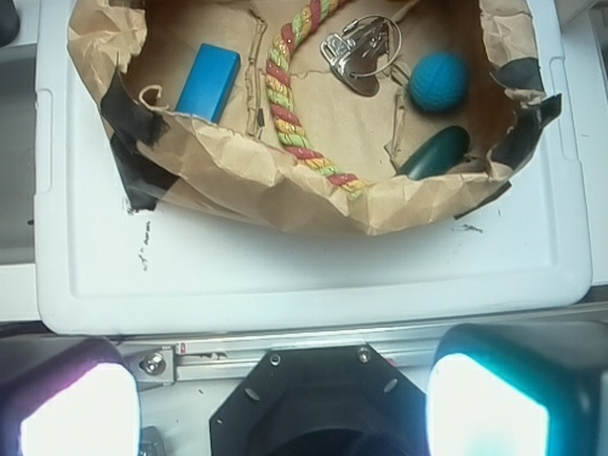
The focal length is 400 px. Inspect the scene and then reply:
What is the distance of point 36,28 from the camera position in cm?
28.7

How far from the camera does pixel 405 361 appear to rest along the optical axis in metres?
0.286

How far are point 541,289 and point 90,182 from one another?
0.337 metres

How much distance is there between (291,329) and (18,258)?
21.8 centimetres

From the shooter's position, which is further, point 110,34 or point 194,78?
point 194,78

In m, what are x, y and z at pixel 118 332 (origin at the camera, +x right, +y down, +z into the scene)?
(-0.131, 0.074, 0.271)

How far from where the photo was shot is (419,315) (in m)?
0.287

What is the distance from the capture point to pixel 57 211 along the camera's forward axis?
0.898 ft

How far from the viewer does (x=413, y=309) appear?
0.286 metres

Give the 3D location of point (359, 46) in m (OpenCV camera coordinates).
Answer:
(0.042, -0.137, 0.299)

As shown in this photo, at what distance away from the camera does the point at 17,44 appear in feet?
0.956

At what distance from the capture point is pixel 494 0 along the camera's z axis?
0.664 feet

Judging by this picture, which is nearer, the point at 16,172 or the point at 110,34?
the point at 110,34

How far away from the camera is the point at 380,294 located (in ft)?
0.934

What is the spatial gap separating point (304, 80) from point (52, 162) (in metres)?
0.197

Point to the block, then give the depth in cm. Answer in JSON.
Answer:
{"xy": [206, 81], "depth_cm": 27.7}

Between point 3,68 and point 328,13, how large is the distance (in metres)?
0.269
